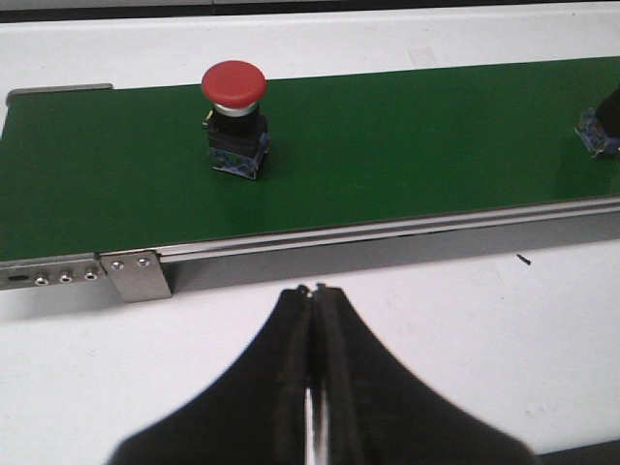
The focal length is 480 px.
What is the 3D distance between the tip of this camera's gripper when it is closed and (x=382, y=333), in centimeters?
25.4

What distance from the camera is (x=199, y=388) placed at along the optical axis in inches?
12.87

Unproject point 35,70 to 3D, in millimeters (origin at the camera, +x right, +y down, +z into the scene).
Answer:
(-276, -143, 484)

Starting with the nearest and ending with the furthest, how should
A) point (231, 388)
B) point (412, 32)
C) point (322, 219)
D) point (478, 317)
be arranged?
point (231, 388) → point (322, 219) → point (478, 317) → point (412, 32)

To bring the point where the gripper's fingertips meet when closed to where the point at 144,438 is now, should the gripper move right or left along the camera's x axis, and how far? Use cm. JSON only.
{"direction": "left", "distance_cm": 1.8}

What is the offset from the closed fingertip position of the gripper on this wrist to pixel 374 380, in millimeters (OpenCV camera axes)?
(10, -8, -45)

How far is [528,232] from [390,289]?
13.9cm

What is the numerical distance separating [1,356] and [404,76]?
0.372 m

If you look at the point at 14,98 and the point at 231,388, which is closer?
the point at 231,388

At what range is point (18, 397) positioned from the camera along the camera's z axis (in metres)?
0.315

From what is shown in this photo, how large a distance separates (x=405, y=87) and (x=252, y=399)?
373mm

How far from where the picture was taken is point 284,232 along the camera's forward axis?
0.316 m

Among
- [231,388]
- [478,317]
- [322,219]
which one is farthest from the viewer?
[478,317]

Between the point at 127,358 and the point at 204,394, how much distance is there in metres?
0.299

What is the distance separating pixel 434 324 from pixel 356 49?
32.5 cm

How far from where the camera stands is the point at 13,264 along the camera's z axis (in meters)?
0.289

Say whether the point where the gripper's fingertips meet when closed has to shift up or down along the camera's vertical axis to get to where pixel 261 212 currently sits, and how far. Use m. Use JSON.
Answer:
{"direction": "up", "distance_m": 0.033}

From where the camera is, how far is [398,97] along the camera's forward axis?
0.397 meters

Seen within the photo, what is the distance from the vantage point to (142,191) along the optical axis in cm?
32.7

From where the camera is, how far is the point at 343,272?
38.5cm

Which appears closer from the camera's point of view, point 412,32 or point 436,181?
point 436,181

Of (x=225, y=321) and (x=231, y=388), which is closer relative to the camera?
(x=231, y=388)

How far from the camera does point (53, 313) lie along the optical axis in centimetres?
34.8

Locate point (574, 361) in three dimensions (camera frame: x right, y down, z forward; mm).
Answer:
(195, 110, 356)

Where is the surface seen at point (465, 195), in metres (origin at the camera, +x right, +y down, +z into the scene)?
(0.111, -0.013, 0.343)

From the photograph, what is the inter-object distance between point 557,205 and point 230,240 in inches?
9.24

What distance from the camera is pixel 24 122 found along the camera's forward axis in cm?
35.5
